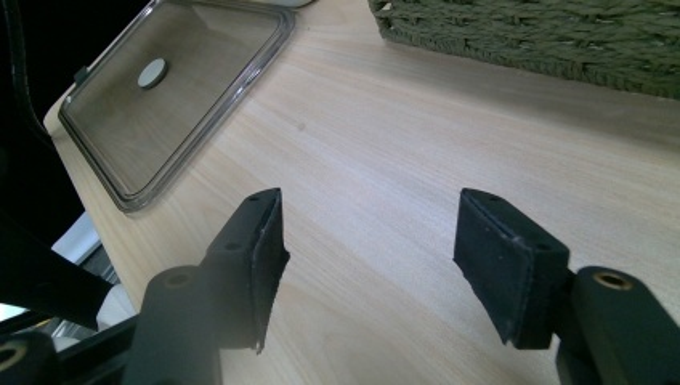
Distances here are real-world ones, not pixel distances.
Operator: Tell me how far it is between point [125, 69] and point [384, 20].
Robot: 329 mm
Operator: In three-dimensional space, how far apart are point [438, 137] and point [79, 271]?
Robot: 495 mm
Operator: Check whether point [79, 271] lies at a greater depth than point [438, 137]. (yes/no)
Robot: yes
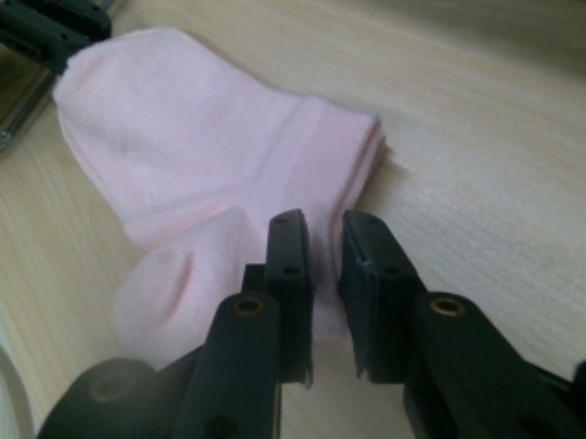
Operator: Tell me how far it is between point [59, 308] and point [330, 165].
Robot: 140 mm
Operator: In three-dimensional space, how far apart are point [33, 278] and point [220, 280]?
Robot: 127 mm
Operator: Check whether point [59, 308] lies at a greater depth than point [37, 192]. (yes/no)
Robot: no
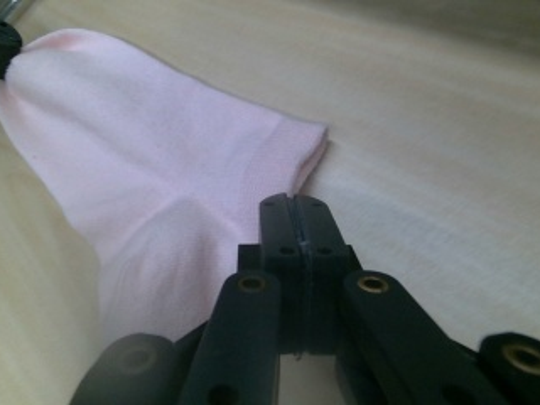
Operator: Tell me how far it is between point [500, 216] and point [345, 232].
Robot: 42 mm
Operator: In three-dimensional space, how far apart are point [225, 39] and point [39, 313]?
Robot: 134 mm
Operator: Check whether point [39, 313] lies at a greater depth than point [164, 302]. (yes/no)
Robot: yes
